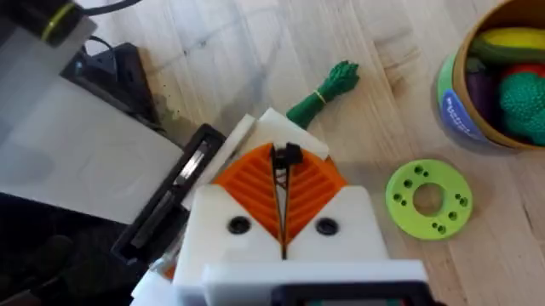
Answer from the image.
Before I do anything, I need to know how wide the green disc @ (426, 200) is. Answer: 3.5 inches
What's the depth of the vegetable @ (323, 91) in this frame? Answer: 14.1 inches
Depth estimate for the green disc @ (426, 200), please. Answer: 14.0 inches
